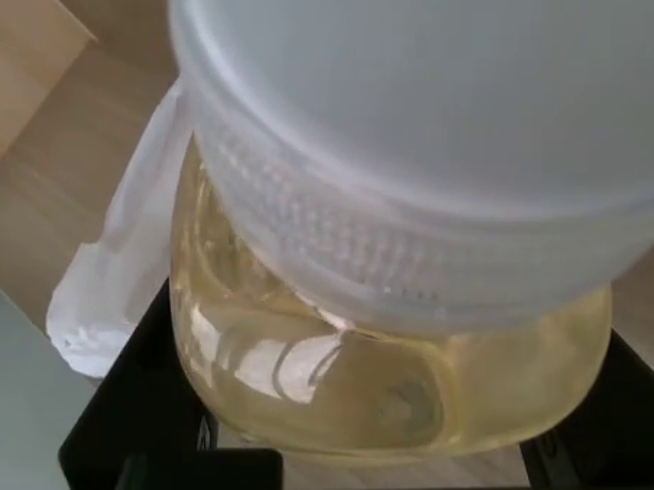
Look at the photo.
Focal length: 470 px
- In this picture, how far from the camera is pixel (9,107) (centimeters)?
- 59.5 centimeters.
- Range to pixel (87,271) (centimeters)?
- 37.2 centimeters.
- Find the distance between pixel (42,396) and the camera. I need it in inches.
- 53.9 inches.
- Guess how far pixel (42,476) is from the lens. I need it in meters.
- 1.269 meters.
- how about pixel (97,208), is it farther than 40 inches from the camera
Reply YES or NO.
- NO.
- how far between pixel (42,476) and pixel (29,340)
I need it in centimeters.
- 42.2 centimeters.
